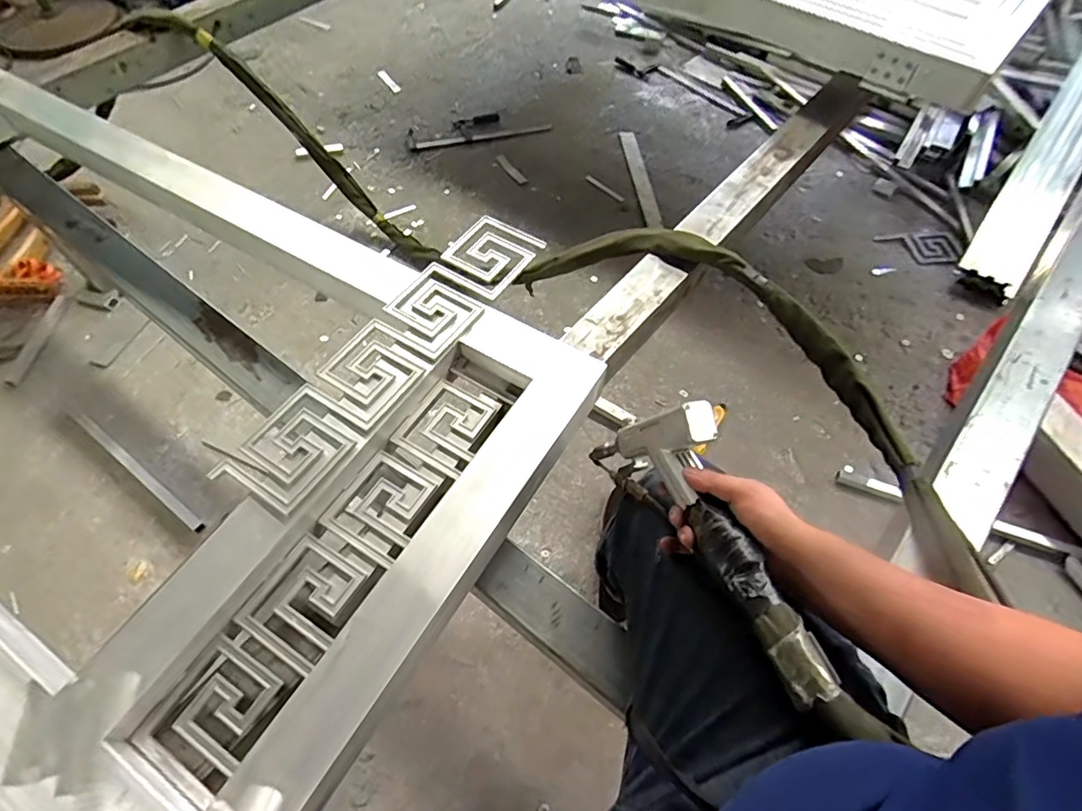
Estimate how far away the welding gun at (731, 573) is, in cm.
52.8
